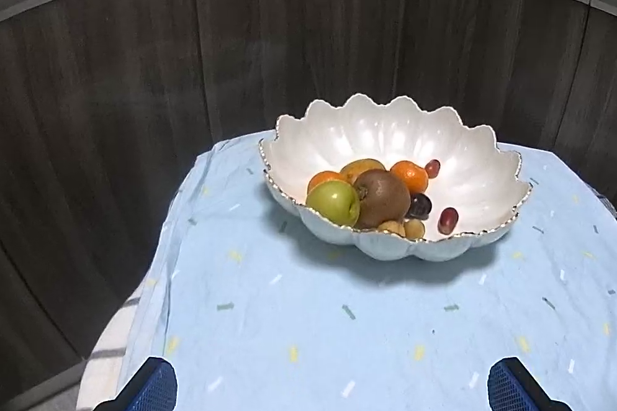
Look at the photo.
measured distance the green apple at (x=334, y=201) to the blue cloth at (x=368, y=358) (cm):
13.0
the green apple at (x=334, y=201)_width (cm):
4.4
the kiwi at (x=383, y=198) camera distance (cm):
34.0
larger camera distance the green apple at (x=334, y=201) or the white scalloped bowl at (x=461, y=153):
white scalloped bowl
